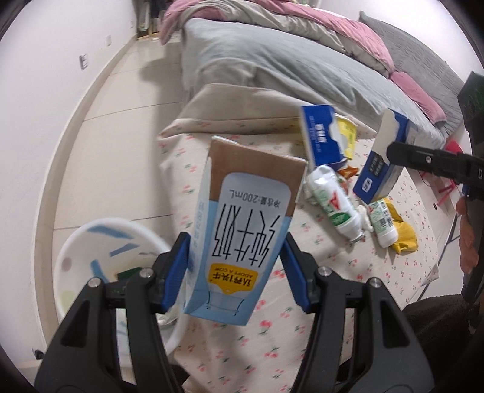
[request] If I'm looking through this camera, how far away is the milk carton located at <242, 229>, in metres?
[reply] 0.090 metres.
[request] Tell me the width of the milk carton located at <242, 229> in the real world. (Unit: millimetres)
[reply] About 47 millimetres, judging by the image.
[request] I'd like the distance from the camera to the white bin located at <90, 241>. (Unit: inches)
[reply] It's roughly 7.5 inches from the lens.
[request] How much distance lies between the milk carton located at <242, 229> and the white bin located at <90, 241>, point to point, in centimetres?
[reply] The distance is about 23.1 centimetres.
